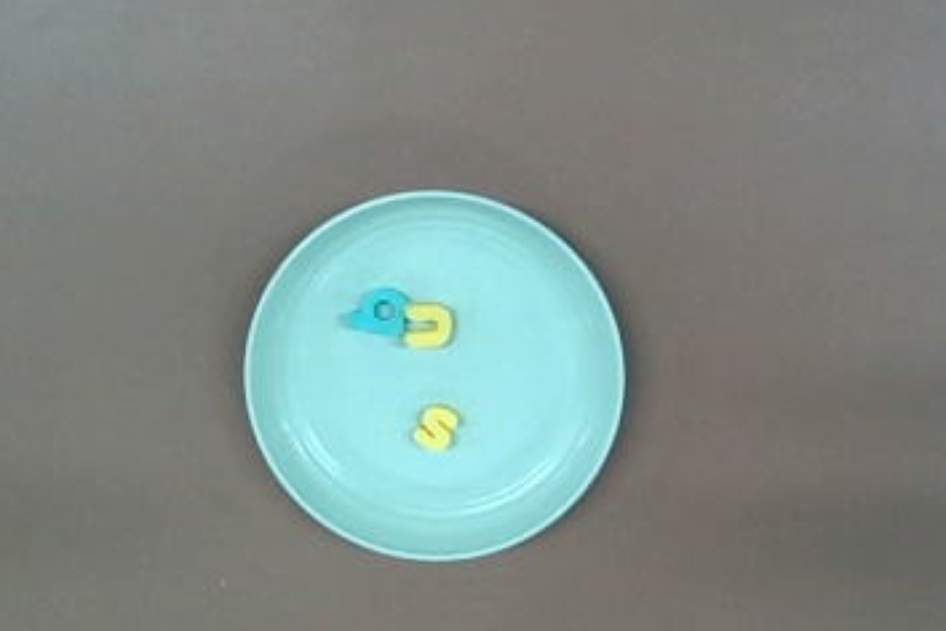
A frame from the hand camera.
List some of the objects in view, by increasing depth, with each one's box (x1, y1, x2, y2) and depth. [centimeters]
yellow letter: [404, 302, 454, 350], 55.3 cm
yellow letter: [414, 404, 460, 452], 56.3 cm
turquoise plate: [243, 193, 625, 561], 56.8 cm

